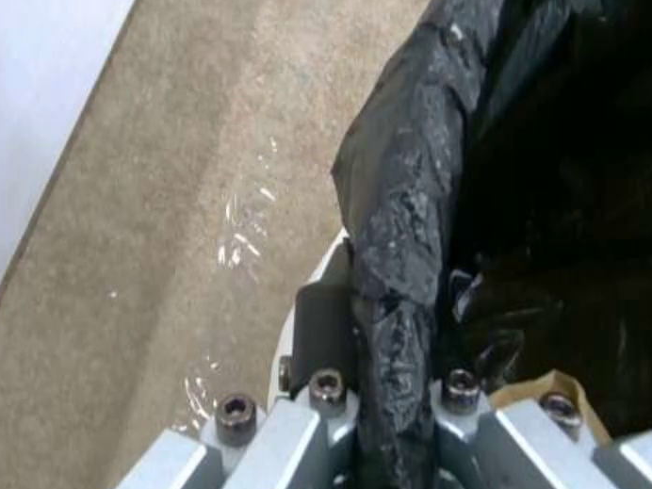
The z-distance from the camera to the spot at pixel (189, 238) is 47.6 centimeters.
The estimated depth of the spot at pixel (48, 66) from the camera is 42.4 centimeters.
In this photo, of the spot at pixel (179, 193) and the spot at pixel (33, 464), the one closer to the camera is the spot at pixel (33, 464).
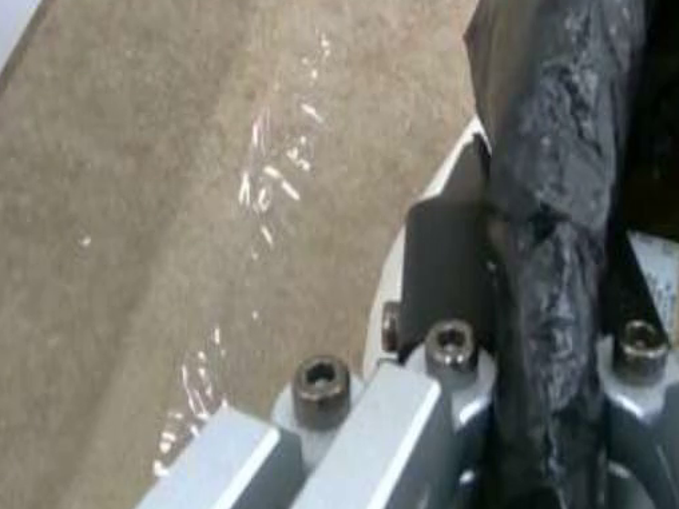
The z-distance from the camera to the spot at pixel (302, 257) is 48.6 centimeters.
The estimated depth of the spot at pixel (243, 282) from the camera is 47.8 centimeters.
